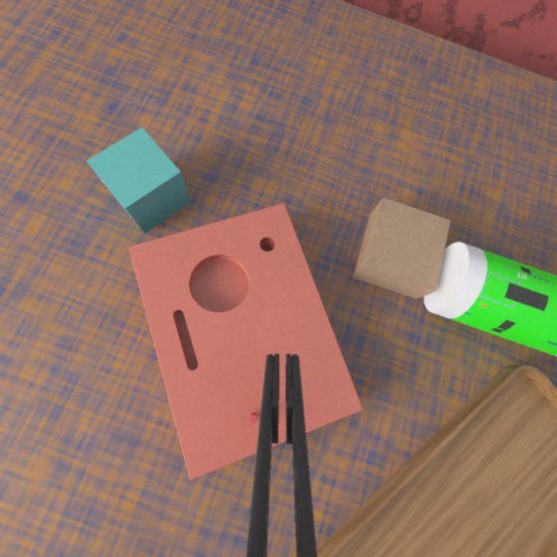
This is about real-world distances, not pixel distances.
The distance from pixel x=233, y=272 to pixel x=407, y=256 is 0.152 metres.
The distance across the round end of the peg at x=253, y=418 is 0.005 metres.
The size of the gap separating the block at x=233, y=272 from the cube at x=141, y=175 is 0.021 metres.
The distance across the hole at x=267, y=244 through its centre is 0.013 metres.
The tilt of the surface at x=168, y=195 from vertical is 0 deg.
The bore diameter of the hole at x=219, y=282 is 0.049 metres.
